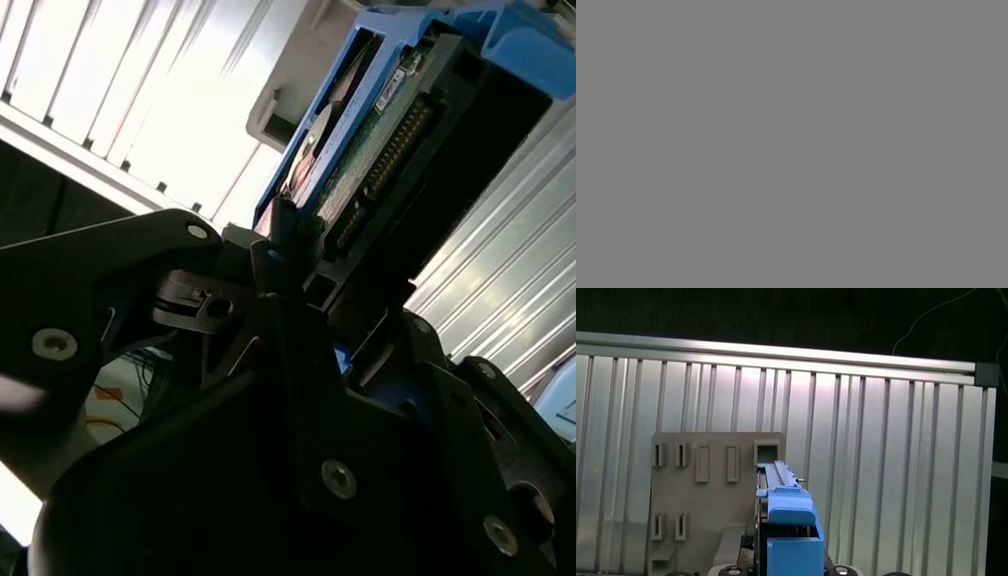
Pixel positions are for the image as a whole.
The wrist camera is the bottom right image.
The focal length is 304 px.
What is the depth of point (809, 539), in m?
0.107
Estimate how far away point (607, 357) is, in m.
0.479
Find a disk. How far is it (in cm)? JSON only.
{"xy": [788, 545], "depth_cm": 10.5}
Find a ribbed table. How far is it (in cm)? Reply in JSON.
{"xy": [901, 463], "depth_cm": 47.6}
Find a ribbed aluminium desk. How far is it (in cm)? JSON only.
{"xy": [886, 463], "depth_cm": 47.6}
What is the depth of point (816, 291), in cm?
132.2
